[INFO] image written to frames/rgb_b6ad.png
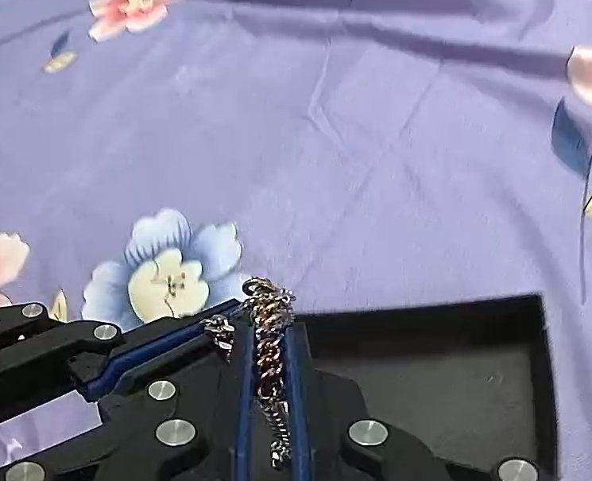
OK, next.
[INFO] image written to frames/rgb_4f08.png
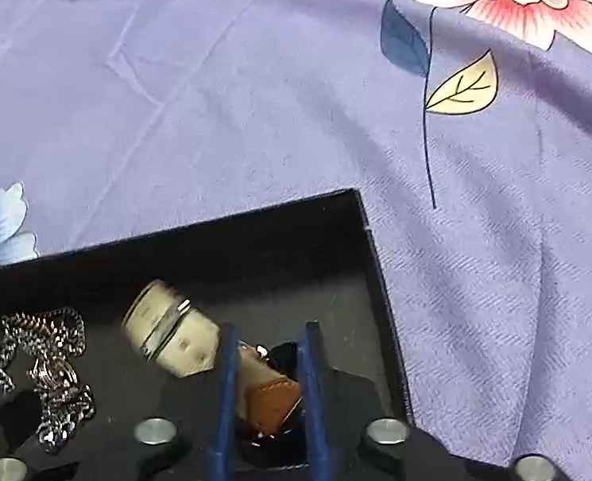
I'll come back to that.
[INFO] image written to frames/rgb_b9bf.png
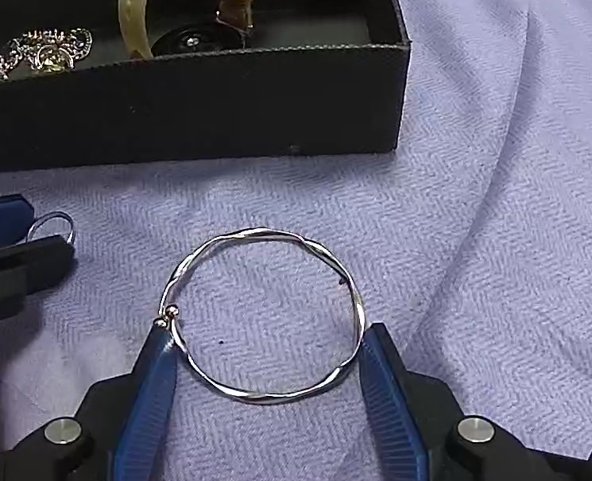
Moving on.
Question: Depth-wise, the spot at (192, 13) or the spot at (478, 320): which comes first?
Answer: The spot at (478, 320).

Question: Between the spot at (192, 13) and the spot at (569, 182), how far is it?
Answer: 17.2 cm.

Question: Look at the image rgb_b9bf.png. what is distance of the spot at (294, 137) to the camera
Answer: 15.0 cm.

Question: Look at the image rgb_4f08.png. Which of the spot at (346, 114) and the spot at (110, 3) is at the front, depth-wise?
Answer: The spot at (346, 114).

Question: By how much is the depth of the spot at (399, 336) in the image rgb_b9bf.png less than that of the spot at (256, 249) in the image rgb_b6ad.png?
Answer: 21.1 cm.

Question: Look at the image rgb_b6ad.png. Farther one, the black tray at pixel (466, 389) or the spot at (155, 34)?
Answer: The spot at (155, 34).

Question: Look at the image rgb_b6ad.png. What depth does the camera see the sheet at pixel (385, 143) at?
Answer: 35.1 cm.

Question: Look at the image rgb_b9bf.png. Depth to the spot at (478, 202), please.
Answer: 14.0 cm.

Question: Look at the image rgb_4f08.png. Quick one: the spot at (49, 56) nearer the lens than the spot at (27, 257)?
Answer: No.

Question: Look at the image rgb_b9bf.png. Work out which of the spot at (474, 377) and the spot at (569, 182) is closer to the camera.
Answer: The spot at (474, 377).

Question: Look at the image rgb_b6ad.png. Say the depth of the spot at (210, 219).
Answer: 35.9 cm.

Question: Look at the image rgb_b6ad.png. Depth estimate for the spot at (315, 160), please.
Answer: 36.1 cm.

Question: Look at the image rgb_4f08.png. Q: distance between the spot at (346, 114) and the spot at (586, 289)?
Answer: 14.6 cm.

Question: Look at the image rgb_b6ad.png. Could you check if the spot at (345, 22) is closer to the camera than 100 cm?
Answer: Yes.

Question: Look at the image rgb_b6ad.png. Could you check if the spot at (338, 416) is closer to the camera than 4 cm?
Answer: No.

